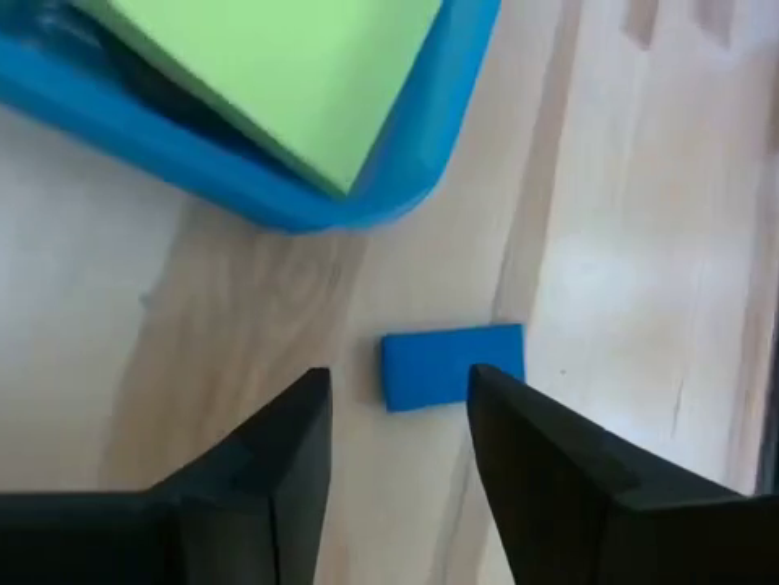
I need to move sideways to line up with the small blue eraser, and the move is 1.7 cm to the right.
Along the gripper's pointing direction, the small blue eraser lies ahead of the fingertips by 2.9 cm.
